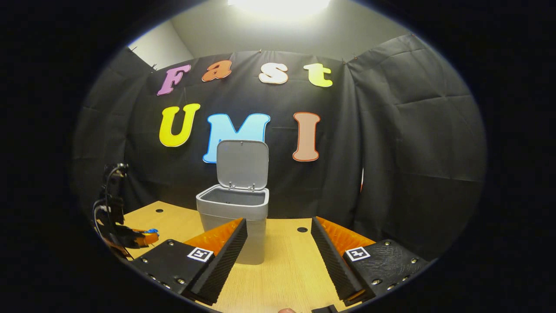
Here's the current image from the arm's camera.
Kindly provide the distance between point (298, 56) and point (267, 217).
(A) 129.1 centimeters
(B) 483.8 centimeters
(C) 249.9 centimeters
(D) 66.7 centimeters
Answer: A
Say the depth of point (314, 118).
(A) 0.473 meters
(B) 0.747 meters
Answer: B
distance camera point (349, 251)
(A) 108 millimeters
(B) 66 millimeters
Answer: B
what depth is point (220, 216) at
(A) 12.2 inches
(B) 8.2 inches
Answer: A
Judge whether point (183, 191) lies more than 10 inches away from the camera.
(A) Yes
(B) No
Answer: A
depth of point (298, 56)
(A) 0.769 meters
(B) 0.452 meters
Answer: A
